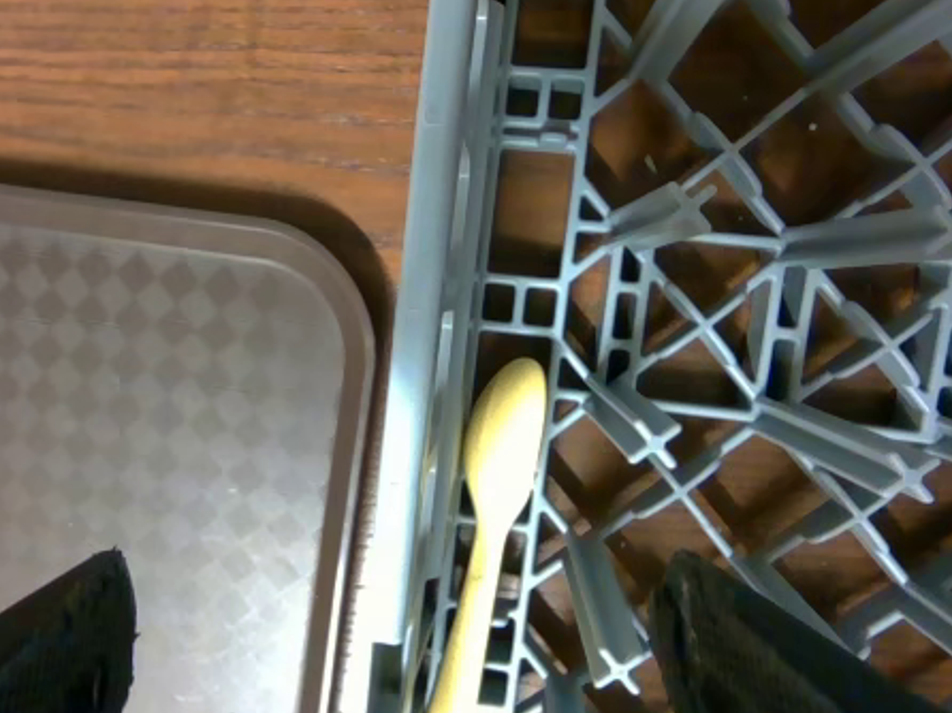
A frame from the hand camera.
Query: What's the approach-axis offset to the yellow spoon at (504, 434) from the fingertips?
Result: Around 11.4 cm to go.
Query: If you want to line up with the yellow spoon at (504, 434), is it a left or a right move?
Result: Right.
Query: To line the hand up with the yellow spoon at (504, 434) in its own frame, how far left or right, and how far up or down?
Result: Go 3.6 cm right and 4.0 cm down.
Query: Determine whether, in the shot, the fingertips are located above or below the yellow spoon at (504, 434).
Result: In the shot, the fingertips are below the yellow spoon at (504, 434).
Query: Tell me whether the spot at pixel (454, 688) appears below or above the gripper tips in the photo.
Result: The spot at pixel (454, 688) appears below the gripper tips in the photo.
